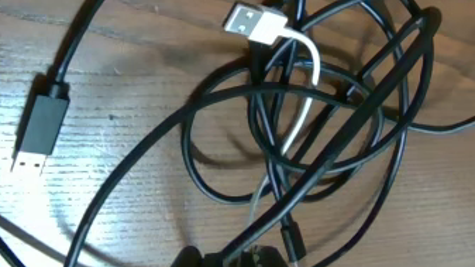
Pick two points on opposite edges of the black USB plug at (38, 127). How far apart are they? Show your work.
Physical span ≈ 1.4 cm
Edges: (22, 122), (56, 134)
Span in the image = √((56 - 22)² + (134 - 122)²) = 36 px
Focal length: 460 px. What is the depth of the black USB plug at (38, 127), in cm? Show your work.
Distance = focal length × physical span / span in the image = 460 × 1.4 / 36 = 17.9 cm
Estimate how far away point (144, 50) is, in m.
0.197
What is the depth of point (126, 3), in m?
0.186
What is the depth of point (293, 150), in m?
0.250
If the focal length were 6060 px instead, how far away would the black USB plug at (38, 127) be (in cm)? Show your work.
Distance = focal length × physical span / span in the image = 6060 × 1.4 / 36 = 235.7 cm
